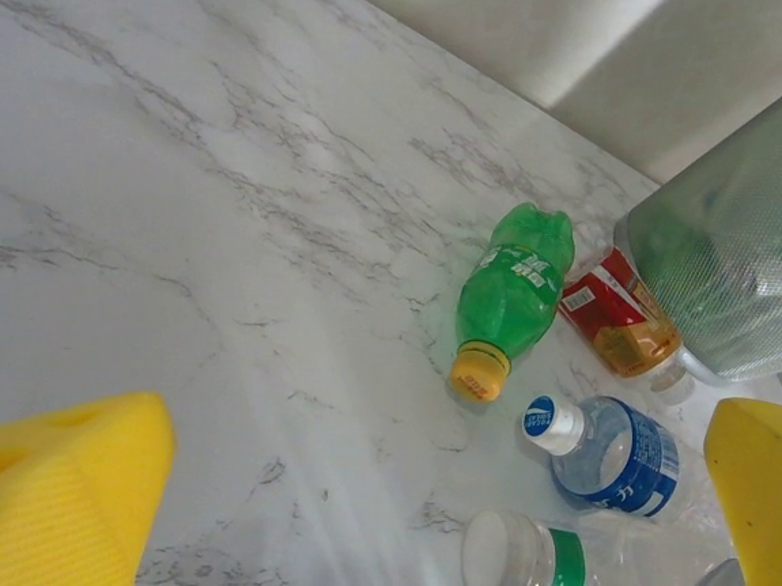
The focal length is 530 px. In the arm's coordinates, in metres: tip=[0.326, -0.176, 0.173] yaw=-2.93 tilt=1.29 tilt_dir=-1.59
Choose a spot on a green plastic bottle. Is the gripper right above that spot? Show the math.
Green plastic bottle: pixel (514, 288)
Going straight down, the gripper lands at: (171, 556)
Gap right in the picture ≈ 0.137 m
Gap up in the picture ≈ 0.153 m
Picture right, in the arm's axes = (cos(yaw), sin(yaw)) = (cos(-2.93), sin(-2.93)) = (-0.978, -0.210)
Picture up, in the arm's axes = (-sin(yaw), cos(yaw)) = (0.210, -0.978)
Move = gap right · picture right + gap up · picture up = 0.137 · (-0.978, -0.210) + 0.153 · (0.210, -0.978) = (-0.102, -0.178) m
Target = tip + move = (0.326, -0.176) + (-0.102, -0.178) = (0.224, -0.354) m
Distance to move = √((-0.102)² + (-0.178)²) = 0.205 m
Lined up (within 0.02 m)? 0.205 ≥ 0.02, so no
